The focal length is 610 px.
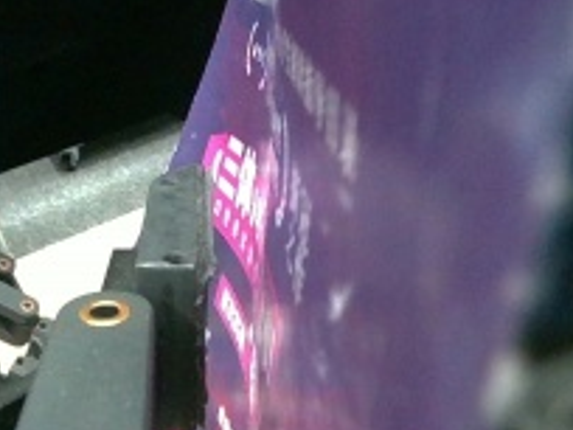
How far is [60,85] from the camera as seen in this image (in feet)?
4.34

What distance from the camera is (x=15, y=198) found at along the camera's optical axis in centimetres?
154.6

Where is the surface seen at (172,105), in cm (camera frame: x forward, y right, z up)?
(156.3, -30.0, 28.8)

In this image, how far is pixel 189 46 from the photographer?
1.48 metres

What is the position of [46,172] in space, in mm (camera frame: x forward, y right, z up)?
(1624, -669, 117)

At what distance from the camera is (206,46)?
1.52 m

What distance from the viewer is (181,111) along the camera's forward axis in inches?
63.12

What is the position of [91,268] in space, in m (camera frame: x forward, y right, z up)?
(0.406, -0.134, -0.036)

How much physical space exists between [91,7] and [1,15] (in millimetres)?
195

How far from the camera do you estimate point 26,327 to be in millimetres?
221

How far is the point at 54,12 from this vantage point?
121.2 centimetres

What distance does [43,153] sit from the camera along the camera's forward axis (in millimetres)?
1399

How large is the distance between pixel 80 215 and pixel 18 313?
4.363 feet

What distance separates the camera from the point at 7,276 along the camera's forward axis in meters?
0.23
